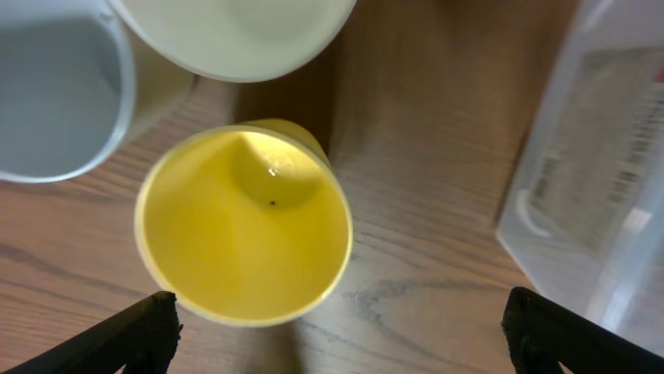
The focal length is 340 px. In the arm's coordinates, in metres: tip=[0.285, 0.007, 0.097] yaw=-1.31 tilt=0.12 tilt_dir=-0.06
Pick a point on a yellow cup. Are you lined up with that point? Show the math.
Yellow cup: at (243, 222)
Spot straight below the gripper: (327, 188)
Error right in the image ≈ -0.044 m
Error up in the image ≈ -0.012 m
Image right, in the arm's axes = (cos(yaw), sin(yaw)) = (cos(-1.31), sin(-1.31)) = (0.258, -0.966)
Image up, in the arm's axes = (-sin(yaw), cos(yaw)) = (0.966, 0.258)
Move = error right × image right + error up × image up = -0.044 × (0.258, -0.966) + (-0.012) × (0.966, 0.258) = (-0.023, 0.039) m
Goal = tip + move = (0.285, 0.007) + (-0.023, 0.039) = (0.262, 0.046) m
Distance to move = √((-0.023)² + 0.039²) = 0.045 m
Lined up (within 0.02 m)? 0.045 ≥ 0.02, so no
